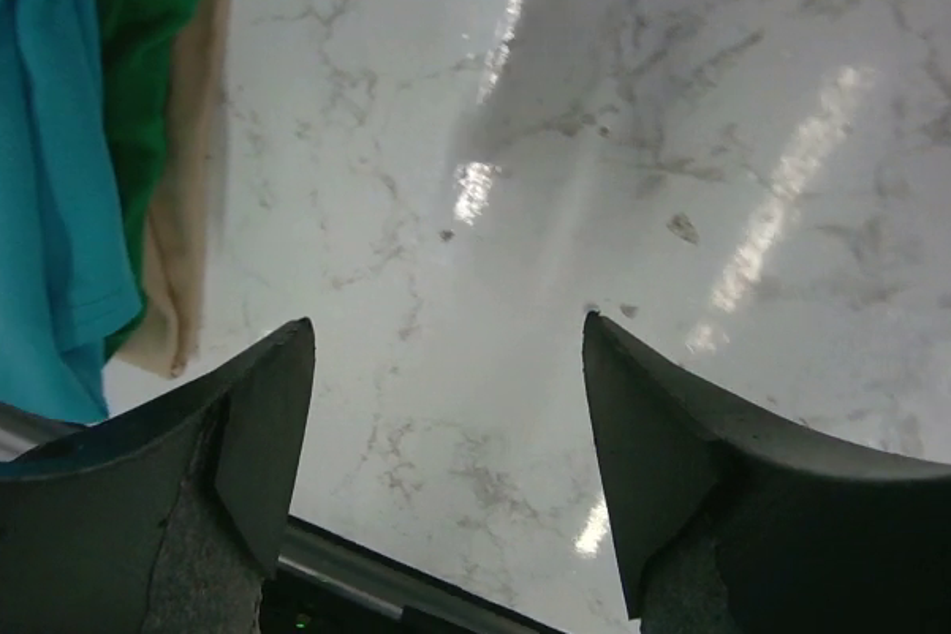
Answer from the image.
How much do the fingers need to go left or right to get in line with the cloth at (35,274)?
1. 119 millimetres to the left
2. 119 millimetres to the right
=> 1
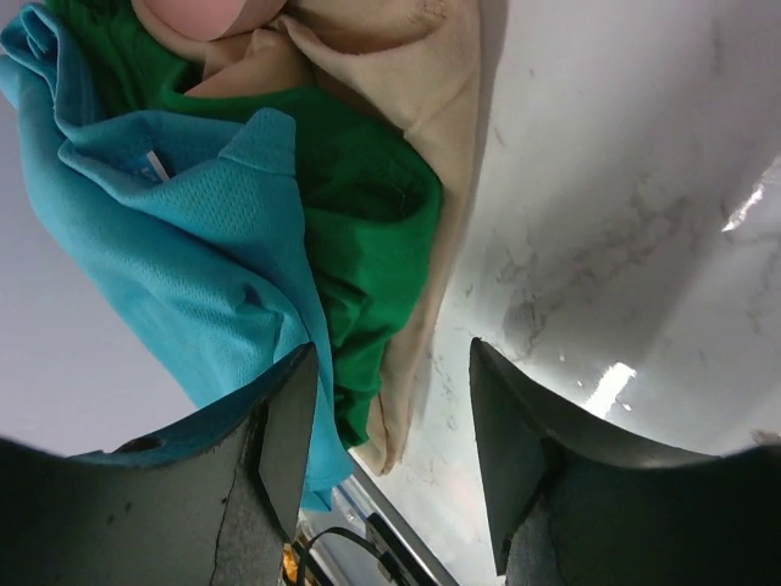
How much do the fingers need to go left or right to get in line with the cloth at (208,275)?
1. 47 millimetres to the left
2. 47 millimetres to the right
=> 1
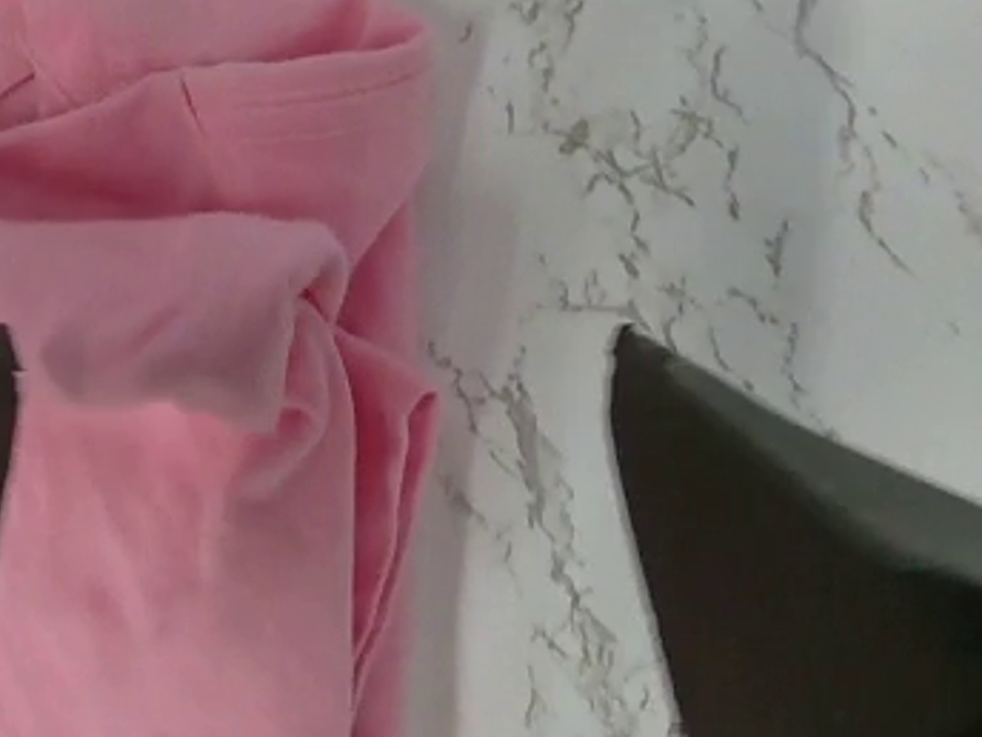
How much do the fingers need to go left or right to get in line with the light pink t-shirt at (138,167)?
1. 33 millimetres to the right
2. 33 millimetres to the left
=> 2
